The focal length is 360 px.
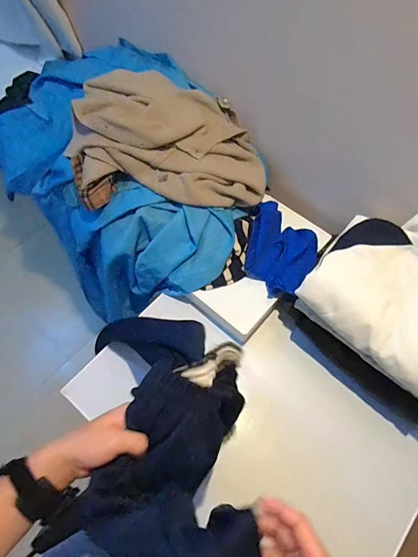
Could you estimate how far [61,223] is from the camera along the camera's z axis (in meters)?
0.880

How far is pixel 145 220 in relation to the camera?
27.92 inches

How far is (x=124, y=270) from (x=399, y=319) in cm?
53.4

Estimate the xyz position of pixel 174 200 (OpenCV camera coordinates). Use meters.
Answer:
(-0.067, -0.153, 0.705)

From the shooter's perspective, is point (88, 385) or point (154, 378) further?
point (88, 385)

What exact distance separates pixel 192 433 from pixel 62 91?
76.9 centimetres

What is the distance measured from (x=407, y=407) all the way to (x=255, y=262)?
1.258 ft

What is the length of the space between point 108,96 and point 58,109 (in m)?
0.176

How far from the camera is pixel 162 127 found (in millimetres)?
701

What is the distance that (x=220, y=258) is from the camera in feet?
2.295

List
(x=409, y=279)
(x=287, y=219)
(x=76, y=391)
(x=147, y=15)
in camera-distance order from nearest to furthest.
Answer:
(x=409, y=279) < (x=76, y=391) < (x=287, y=219) < (x=147, y=15)

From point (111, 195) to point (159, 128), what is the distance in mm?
161

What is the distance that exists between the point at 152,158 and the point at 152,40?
0.582 metres

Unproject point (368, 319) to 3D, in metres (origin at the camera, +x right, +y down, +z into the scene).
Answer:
(0.252, 0.065, 0.571)

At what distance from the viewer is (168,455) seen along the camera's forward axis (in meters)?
0.382

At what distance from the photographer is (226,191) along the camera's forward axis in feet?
2.341

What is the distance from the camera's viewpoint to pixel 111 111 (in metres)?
0.694

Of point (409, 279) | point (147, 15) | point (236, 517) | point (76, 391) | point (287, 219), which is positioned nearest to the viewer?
point (236, 517)

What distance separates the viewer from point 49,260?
1.590 meters

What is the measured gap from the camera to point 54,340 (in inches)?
58.68

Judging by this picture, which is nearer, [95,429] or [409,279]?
[95,429]

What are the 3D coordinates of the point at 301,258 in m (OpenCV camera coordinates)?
(0.183, -0.040, 0.711)
